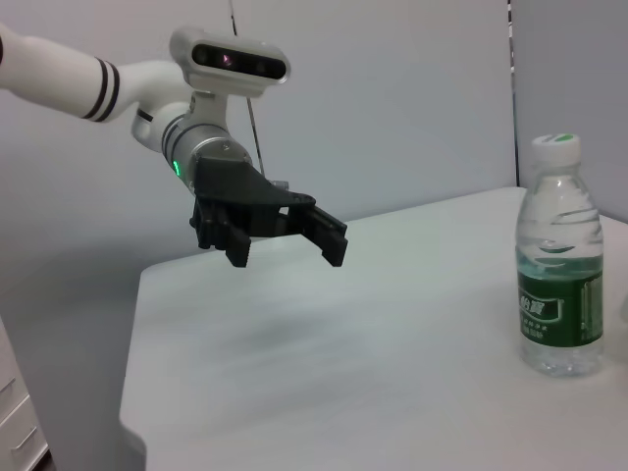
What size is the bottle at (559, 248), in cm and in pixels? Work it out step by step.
Physical span: about 18.0 cm
Edges: (559, 134), (559, 376)
Span in the image = 376 - 134 = 242 px
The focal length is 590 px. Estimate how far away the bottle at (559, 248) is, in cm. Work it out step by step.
Distance from the camera = focal length * physical span / span in the image = 590 * 18.0 / 242 = 43.9 cm
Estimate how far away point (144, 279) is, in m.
0.80
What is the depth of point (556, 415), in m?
0.41
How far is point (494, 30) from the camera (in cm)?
88.1
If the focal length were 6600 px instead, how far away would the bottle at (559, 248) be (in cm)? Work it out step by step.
Distance from the camera = focal length * physical span / span in the image = 6600 * 18.0 / 242 = 490.9 cm
